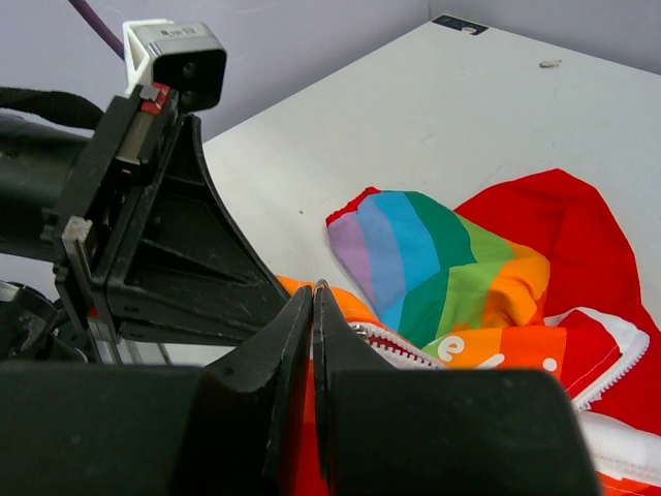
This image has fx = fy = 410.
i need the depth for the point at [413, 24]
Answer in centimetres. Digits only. 78.4
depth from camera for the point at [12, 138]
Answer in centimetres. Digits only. 15.2
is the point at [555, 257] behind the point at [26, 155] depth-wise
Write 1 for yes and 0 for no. 1
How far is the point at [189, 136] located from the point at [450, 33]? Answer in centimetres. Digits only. 68.7
